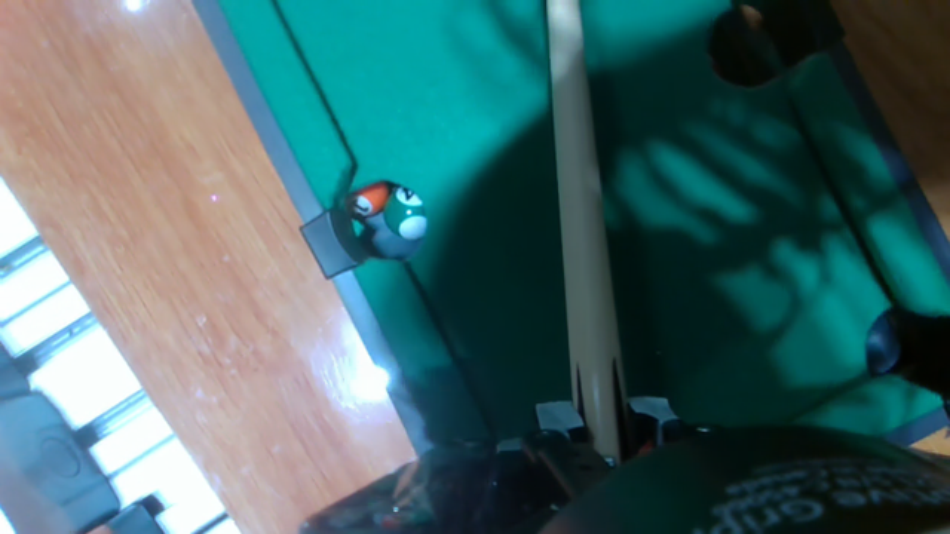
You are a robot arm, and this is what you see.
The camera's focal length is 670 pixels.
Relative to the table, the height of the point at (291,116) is 15 millimetres.
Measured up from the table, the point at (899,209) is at 16 millimetres.
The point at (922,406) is 16 millimetres above the table.
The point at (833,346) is 0 millimetres above the table.
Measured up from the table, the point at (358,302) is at 15 millimetres.
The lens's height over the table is 279 millimetres.
